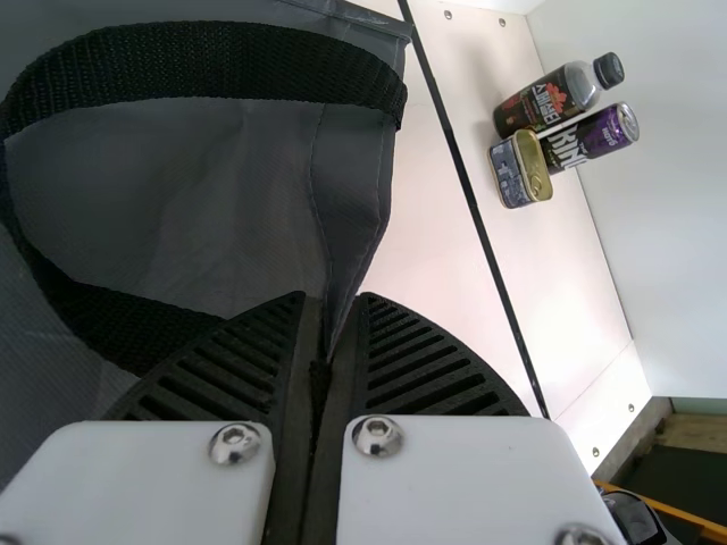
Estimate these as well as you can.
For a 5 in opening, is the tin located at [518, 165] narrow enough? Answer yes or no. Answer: Yes
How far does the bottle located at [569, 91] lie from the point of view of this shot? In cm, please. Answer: Looks like 54.0 cm.
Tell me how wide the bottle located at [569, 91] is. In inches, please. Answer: About 2.4 in across.
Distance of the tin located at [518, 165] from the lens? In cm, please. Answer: Depth: 58.2 cm.
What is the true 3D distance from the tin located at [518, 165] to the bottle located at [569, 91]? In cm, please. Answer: That's roughly 10.4 cm.
